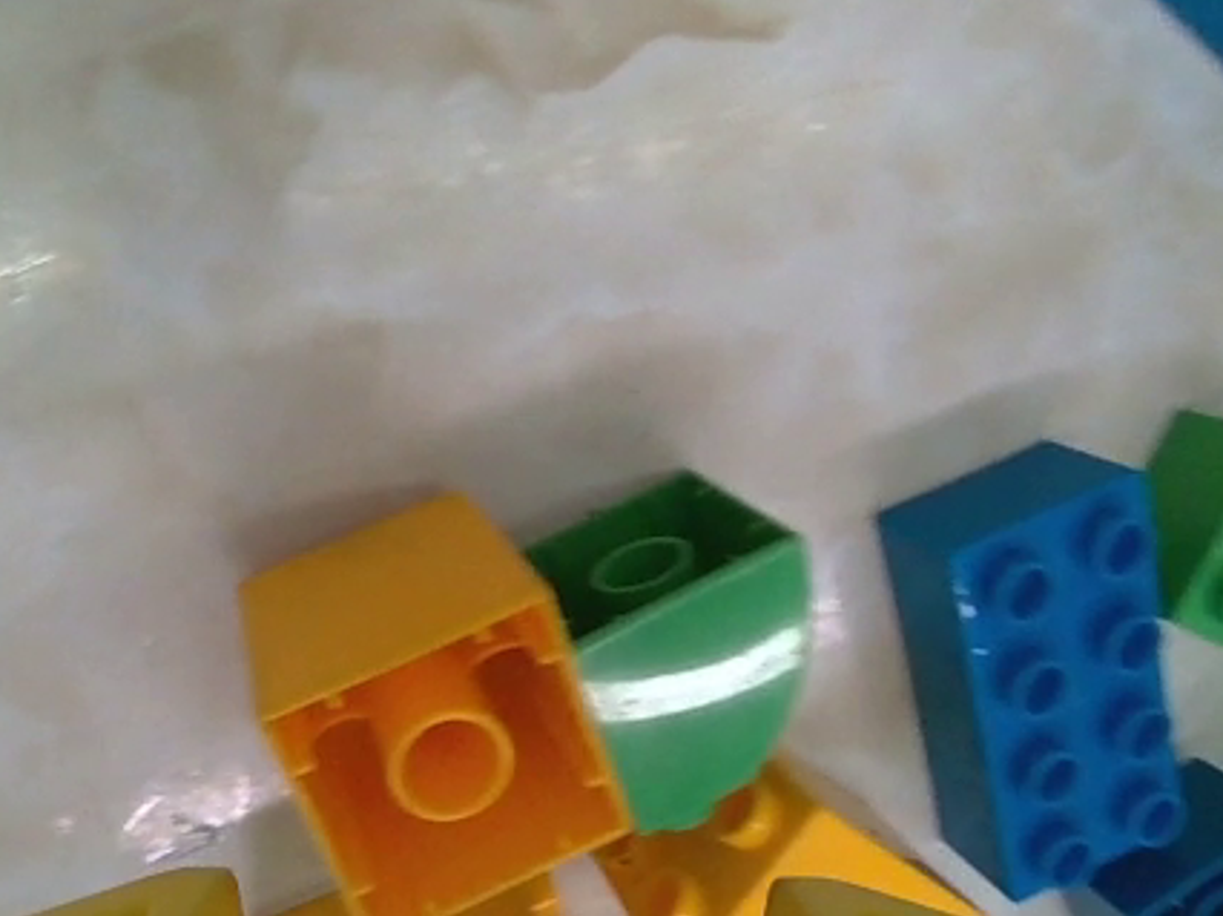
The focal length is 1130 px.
[INFO] the blue lego at pixel (1020, 564) tip-to-tip length (mm): 67
[INFO] the blue brick at pixel (1212, 911) depth (from camera) (mm): 193
[INFO] estimated depth of the blue lego at pixel (1020, 564) (mm): 154
